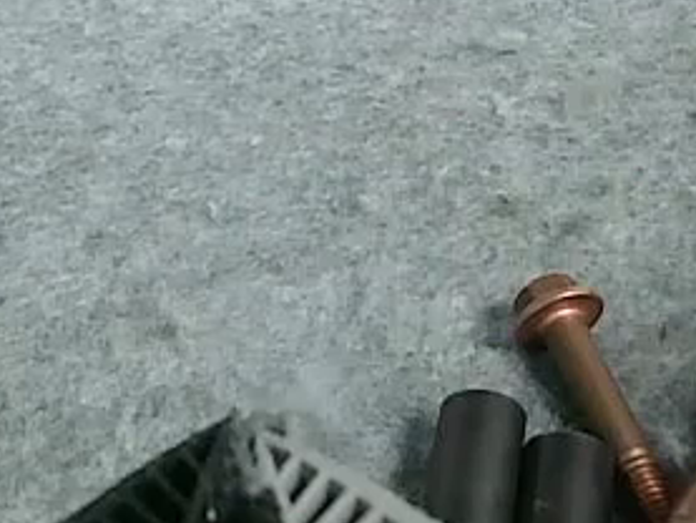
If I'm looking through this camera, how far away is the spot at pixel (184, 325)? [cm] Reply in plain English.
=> From where the picture was taken, the spot at pixel (184, 325) is about 27 cm away.
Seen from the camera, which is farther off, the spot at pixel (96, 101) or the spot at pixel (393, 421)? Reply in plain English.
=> Ranking the spot at pixel (96, 101) and the spot at pixel (393, 421) by depth, the farther comes out as the spot at pixel (96, 101).
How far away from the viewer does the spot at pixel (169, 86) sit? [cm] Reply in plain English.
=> The camera is separated from the spot at pixel (169, 86) by 33 cm.
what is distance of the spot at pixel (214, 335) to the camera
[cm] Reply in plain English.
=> In this image, the depth of the spot at pixel (214, 335) is roughly 26 cm.
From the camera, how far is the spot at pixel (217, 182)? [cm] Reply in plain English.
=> The distance between the lens and the spot at pixel (217, 182) is 30 cm.
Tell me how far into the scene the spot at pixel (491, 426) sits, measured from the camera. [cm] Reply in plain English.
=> In this image, the depth of the spot at pixel (491, 426) is roughly 22 cm.
